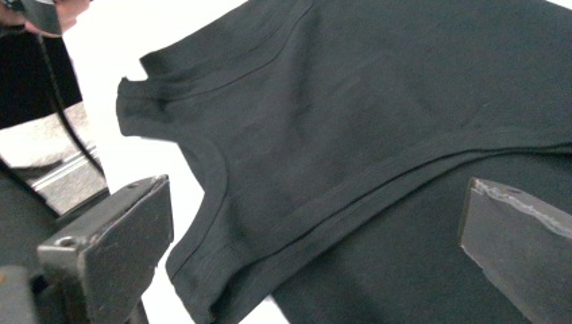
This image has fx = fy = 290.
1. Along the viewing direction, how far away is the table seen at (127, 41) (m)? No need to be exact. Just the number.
0.35
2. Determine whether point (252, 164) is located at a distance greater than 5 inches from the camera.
yes
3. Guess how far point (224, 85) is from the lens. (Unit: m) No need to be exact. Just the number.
0.26
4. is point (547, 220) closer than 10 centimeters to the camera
yes
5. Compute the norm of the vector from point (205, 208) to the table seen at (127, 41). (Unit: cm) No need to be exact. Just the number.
27
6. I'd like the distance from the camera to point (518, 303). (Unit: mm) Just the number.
70
